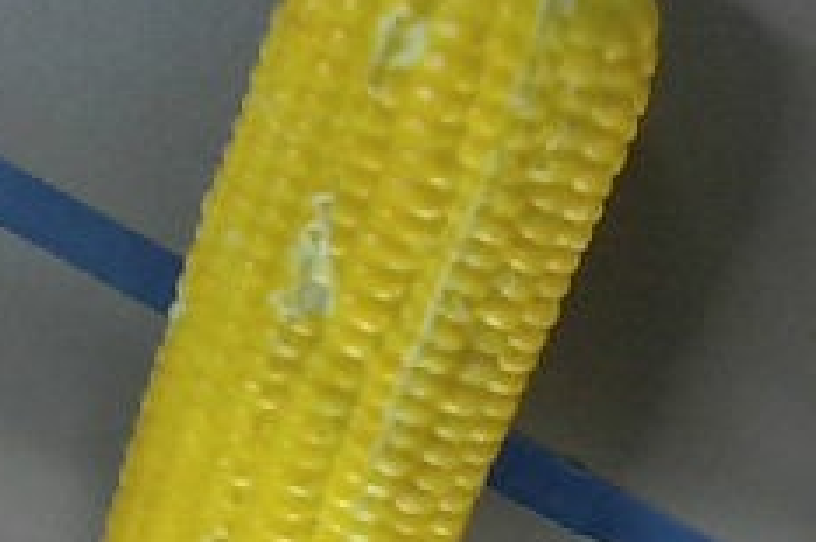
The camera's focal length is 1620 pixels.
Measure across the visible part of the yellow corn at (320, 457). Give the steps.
Physical size ≈ 4.8 cm
Endpoints: (148, 388), (466, 515)
Apparent size = √((466 − 148)² + (515 − 388)²) = 342 px
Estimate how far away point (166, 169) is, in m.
0.260
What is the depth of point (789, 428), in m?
0.257
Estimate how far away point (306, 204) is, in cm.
21.1
